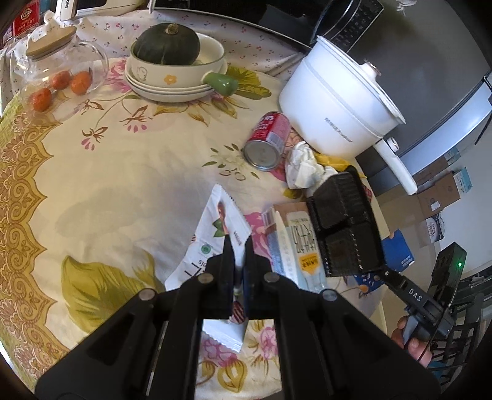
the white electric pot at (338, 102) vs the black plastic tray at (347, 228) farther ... The white electric pot.
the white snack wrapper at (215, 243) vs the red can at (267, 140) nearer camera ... The white snack wrapper.
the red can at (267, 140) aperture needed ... 48mm.
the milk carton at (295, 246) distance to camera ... 185mm.
